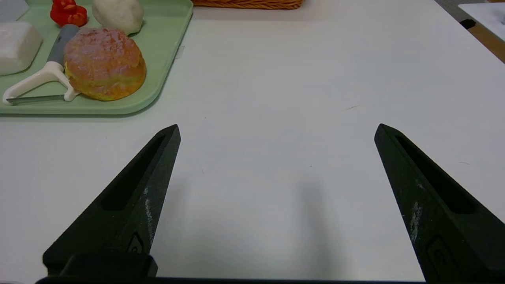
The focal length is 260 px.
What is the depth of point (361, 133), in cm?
23.1
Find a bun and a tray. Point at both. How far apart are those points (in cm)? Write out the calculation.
Bun: at (104, 59), depth: about 23.8 cm
Tray: at (167, 14), depth: about 39.7 cm
Offset across the image: about 12.4 cm
Depth offset = 39.7 - 23.8 = 15.9 cm
Distance = sqrt(offset across the image^2 + depth offset^2) = sqrt(12.4^2 + 15.9^2) = 20.2 cm
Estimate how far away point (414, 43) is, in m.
0.343
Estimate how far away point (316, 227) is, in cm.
17.3
